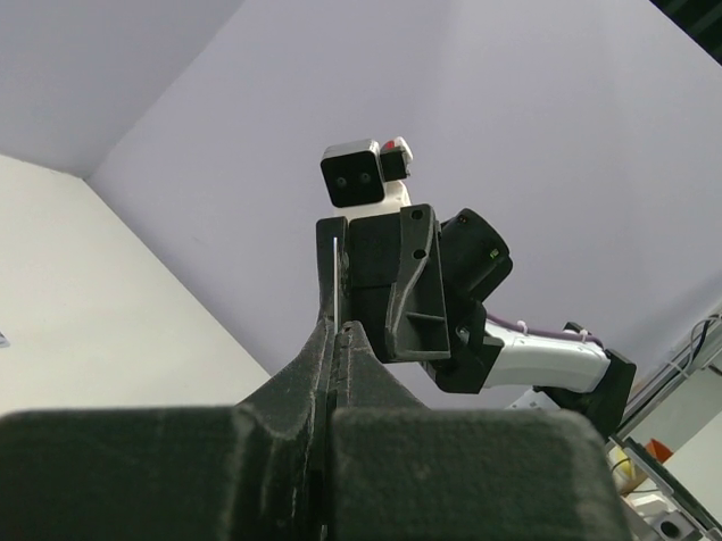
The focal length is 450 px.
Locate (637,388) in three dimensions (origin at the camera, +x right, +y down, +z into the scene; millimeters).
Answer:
(479, 204, 759)

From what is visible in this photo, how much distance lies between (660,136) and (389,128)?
0.469 metres

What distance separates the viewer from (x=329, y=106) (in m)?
0.838

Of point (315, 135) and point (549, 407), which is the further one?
point (315, 135)

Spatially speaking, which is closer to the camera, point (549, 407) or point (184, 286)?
point (549, 407)

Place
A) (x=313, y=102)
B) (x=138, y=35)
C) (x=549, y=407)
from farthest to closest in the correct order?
(x=313, y=102), (x=138, y=35), (x=549, y=407)

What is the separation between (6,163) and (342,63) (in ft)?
1.915

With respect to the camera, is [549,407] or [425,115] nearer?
[549,407]

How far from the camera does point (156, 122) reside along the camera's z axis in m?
0.881

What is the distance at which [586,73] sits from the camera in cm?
77.7

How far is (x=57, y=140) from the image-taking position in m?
0.760

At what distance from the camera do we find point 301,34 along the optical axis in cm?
84.5

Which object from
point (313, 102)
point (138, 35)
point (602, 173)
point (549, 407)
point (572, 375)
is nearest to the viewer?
point (572, 375)

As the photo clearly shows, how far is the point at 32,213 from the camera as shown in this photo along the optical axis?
25.15 inches

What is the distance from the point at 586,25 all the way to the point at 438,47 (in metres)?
0.258

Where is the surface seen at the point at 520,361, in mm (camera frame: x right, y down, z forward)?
(160, 92, 445)

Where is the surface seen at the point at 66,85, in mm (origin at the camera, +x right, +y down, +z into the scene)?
(-461, -289, 694)

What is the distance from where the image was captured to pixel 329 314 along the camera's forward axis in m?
0.240

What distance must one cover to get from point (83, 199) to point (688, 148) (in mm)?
1071

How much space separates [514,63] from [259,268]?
1.964 feet

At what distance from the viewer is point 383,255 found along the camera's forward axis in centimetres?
29.8

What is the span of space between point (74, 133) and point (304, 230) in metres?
0.432

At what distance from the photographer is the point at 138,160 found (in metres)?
0.885
